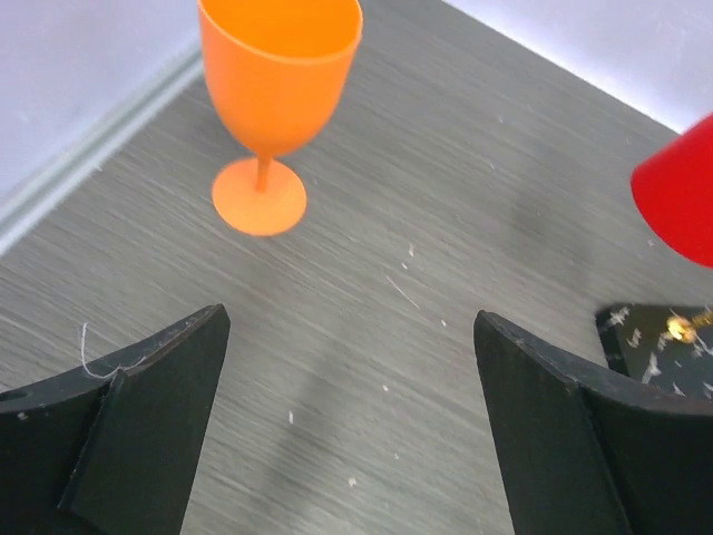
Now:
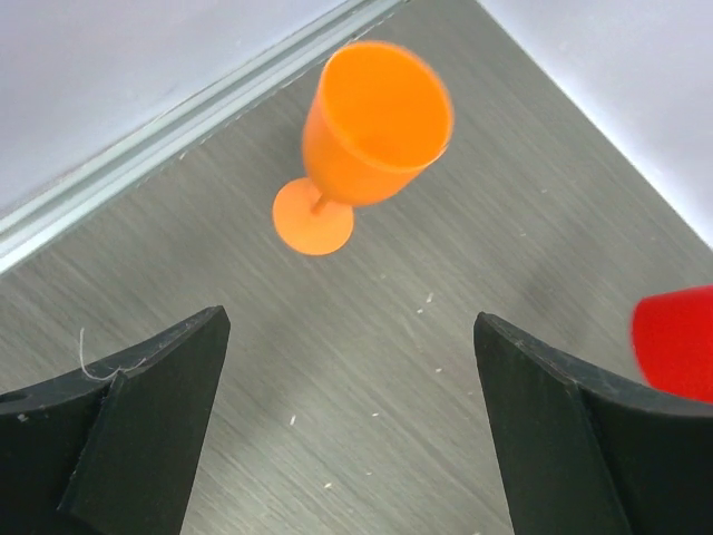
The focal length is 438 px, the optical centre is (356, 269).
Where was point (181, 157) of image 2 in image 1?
[99, 169]
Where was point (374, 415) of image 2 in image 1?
[385, 388]
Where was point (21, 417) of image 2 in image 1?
on the gripper
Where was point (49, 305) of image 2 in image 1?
out of view
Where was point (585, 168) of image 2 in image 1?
[536, 91]
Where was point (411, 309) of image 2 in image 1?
[395, 266]
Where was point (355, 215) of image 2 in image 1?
[306, 184]
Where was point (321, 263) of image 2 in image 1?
[281, 241]
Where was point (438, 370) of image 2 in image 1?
[443, 323]
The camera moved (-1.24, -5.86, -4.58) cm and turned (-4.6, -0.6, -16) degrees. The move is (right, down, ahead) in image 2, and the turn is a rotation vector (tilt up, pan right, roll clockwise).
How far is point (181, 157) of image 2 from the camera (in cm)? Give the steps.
Same point in image 1: (99, 169)
Lens distortion: small
With the camera's turn undone = (99, 169) rotated by (4.6, 0.6, 16) degrees = (141, 64)
Disparity in y = 64 - 157 = -93 px
Pixels from centre = 64 - 269 = -205 px
Depth = (focal length · move down - pixels from centre · move ahead) / disparity = (438 · (-5.86) - (-205) · (-4.58)) / (-93) = (-2566.68 - 938.9) / (-93) = -3505.58 / (-93) = 37.7 cm
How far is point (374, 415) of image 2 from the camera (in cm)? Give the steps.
Same point in image 1: (385, 388)
Lens distortion: small
With the camera's turn undone = (385, 388) rotated by (4.6, 0.6, 16) degrees = (360, 355)
Disparity in y = 355 - 415 = -60 px
Pixels from centre = 355 - 269 = 86 px
Depth = (focal length · move down - pixels from centre · move ahead) / disparity = (438 · (-5.86) - 86 · (-4.58)) / (-60) = (-2566.68 - (-393.88)) / (-60) = -2172.8 / (-60) = 36.2 cm
